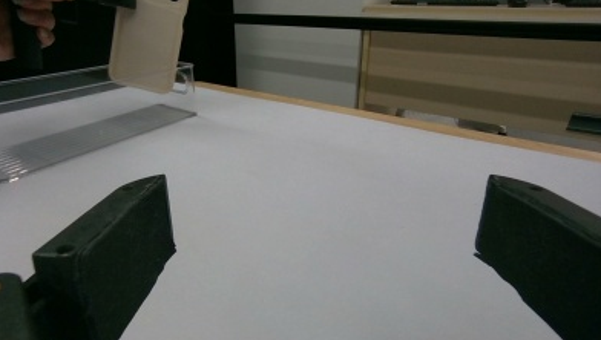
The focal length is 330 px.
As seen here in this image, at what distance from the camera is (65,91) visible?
332mm

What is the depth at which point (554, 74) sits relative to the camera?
1.166m

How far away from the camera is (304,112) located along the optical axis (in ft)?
1.651

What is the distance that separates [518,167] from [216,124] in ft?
1.185

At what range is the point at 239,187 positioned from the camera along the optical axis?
30.9 cm

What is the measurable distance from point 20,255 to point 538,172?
0.449m

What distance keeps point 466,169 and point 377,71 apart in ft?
4.111

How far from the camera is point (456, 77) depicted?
1.342 m

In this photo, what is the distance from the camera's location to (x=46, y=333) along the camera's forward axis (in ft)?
0.180

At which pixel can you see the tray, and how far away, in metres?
[63, 129], 0.346 metres

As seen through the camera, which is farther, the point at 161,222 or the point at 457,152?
the point at 457,152

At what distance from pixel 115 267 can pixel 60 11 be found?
0.421m

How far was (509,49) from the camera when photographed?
1.203 meters

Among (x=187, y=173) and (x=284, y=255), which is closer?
(x=284, y=255)

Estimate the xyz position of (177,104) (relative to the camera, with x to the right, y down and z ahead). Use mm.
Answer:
(-171, -91, 458)

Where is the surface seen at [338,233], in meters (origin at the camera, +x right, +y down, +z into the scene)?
(0.028, 0.048, 0.251)

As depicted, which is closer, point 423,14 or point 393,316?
point 393,316

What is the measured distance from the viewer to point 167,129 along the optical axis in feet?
1.433

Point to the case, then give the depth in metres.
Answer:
(149,34), 0.412 metres
